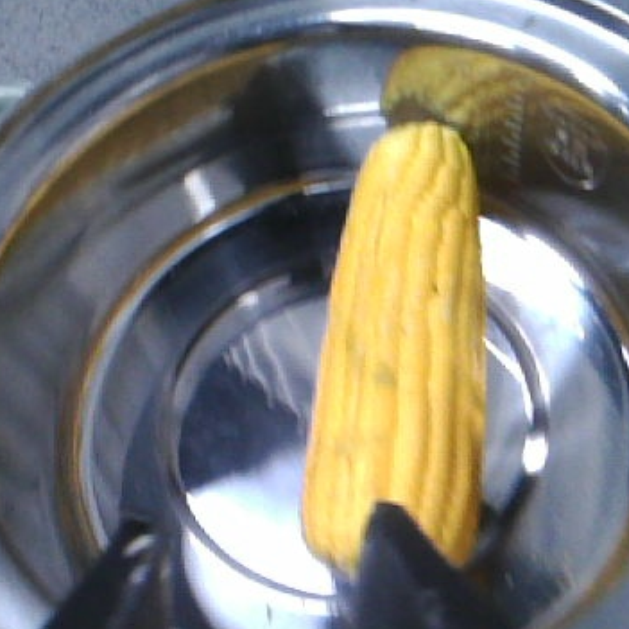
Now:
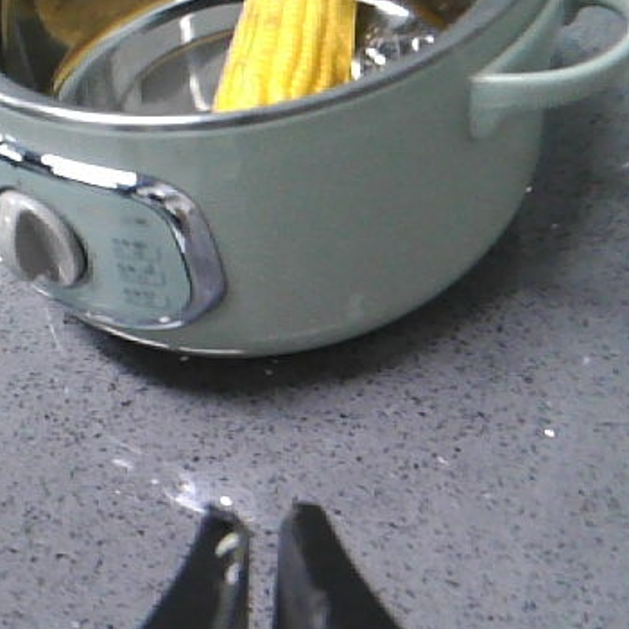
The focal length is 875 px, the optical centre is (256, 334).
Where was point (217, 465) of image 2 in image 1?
out of view
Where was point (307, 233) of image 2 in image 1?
out of view
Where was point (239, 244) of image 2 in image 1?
out of view
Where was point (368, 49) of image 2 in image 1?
[498, 313]
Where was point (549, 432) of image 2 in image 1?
out of view
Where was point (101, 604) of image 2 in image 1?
out of view
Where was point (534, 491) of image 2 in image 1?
out of view
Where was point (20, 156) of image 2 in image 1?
out of view
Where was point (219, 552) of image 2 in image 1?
on the gripper
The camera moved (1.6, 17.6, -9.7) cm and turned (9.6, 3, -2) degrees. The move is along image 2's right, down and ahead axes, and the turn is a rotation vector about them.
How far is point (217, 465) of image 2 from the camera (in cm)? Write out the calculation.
Match in image 1: out of view, so can't triangulate
Estimated depth ≈ 33.4 cm
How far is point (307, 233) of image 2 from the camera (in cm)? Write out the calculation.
Match in image 1: out of view, so can't triangulate
Estimated depth ≈ 28.3 cm
